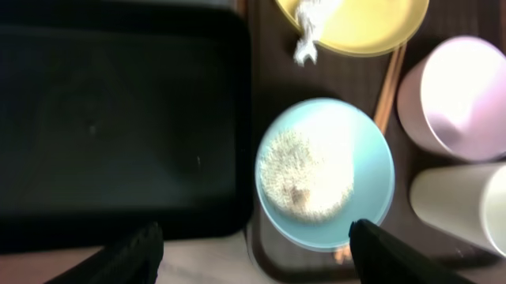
What horizontal-and-vertical displacement aligns the gripper with the round yellow plate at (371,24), in mm? -> 128 to the right, 65 up
Moving forward 600 mm along where it's aimed, does the hand stay short of the round yellow plate? Yes or no? -> No
